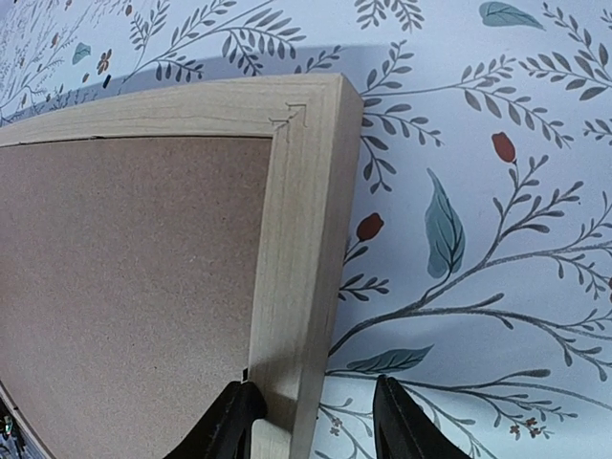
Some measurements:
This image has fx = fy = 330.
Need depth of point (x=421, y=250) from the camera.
3.8 inches.
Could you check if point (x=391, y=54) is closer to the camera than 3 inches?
No.
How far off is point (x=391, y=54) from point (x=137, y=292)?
5.4 inches.
